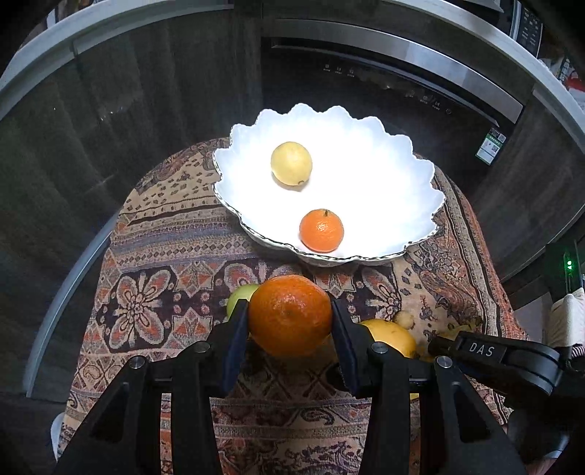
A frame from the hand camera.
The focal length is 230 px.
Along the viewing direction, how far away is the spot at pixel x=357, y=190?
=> 29.7cm.
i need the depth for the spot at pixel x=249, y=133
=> 28.4cm.
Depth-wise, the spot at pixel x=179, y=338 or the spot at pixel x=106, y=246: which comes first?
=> The spot at pixel x=179, y=338.
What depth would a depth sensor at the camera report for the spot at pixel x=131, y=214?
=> 27.3cm.
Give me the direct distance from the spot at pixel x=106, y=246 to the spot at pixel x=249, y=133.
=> 34.8cm.
